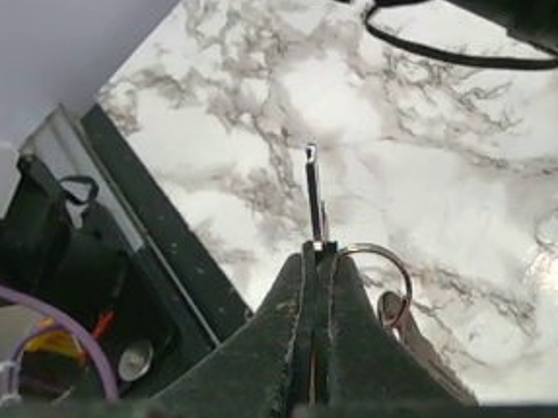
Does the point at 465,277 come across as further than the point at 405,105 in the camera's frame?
No

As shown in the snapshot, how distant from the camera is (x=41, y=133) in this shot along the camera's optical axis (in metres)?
0.828

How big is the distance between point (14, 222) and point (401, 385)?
0.452m

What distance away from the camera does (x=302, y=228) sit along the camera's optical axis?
515 millimetres

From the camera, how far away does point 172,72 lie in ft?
2.371

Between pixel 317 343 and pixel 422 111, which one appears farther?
pixel 422 111

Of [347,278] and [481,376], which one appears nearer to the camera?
[347,278]

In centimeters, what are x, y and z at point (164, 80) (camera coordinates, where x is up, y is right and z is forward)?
(12.1, -10.6, 72.7)

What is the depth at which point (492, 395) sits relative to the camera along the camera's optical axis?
37.5 centimetres

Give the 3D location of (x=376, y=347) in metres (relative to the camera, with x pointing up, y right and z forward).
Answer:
(-0.017, 0.012, 0.096)

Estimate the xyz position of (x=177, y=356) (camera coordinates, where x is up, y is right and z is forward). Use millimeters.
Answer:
(-99, -67, 530)

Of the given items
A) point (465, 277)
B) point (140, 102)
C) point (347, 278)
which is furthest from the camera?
point (140, 102)

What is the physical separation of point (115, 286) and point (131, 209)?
0.092 meters

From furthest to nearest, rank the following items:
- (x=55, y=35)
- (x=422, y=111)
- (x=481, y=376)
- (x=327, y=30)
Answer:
(x=55, y=35)
(x=327, y=30)
(x=422, y=111)
(x=481, y=376)

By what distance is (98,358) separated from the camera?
542mm

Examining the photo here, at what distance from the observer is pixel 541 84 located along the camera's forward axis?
1.465 feet

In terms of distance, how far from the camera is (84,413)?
36 millimetres

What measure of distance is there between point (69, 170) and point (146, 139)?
0.106 meters

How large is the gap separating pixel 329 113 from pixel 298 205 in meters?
0.076

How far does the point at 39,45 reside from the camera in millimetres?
786

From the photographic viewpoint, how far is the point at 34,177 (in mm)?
514

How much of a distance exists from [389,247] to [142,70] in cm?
39.4

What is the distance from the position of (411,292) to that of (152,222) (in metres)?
0.270
